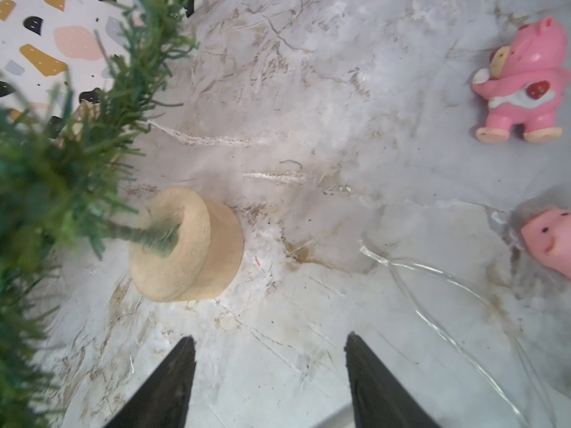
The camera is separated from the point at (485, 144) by 17 cm.
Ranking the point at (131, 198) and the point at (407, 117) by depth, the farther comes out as the point at (131, 198).
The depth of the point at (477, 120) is 18 cm.
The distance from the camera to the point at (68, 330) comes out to 30 cm.
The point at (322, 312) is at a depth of 19 cm.
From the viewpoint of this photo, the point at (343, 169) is 21 cm away.
